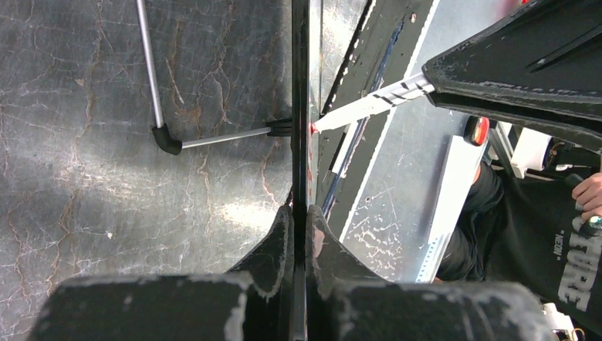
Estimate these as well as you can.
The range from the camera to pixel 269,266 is 8.2 centimetres.
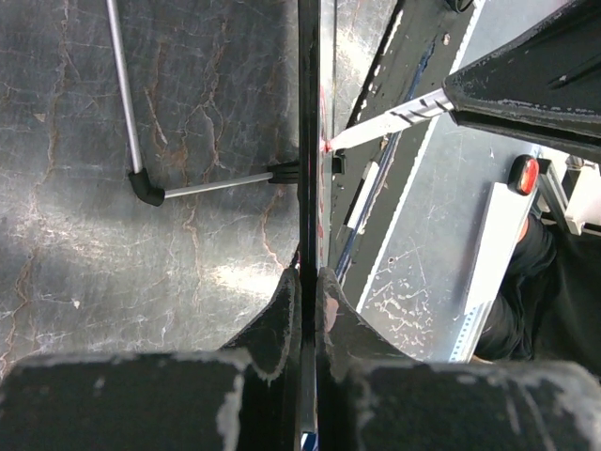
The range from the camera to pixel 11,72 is 19.4 centimetres.
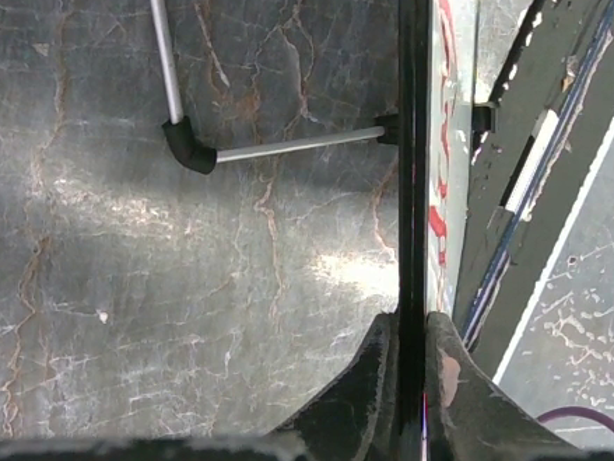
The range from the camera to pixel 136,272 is 27.0 centimetres.
